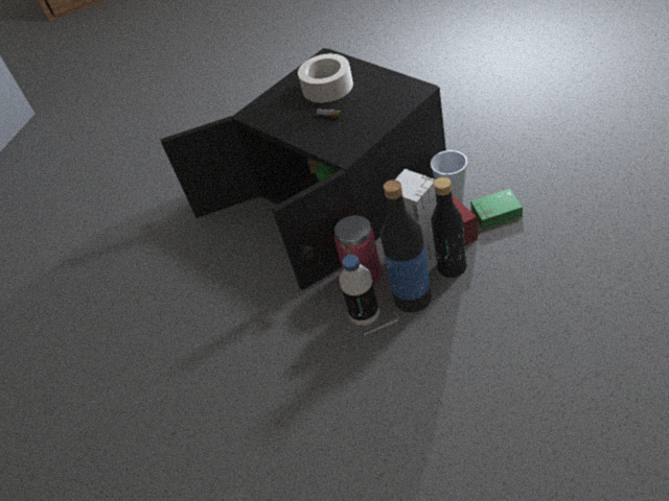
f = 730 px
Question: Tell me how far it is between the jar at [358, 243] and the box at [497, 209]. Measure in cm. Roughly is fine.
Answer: 34 centimeters

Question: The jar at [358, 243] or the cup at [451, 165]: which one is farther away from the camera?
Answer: the cup

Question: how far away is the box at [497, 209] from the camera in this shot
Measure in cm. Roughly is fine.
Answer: 153 centimeters

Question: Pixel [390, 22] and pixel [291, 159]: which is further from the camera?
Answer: pixel [390, 22]

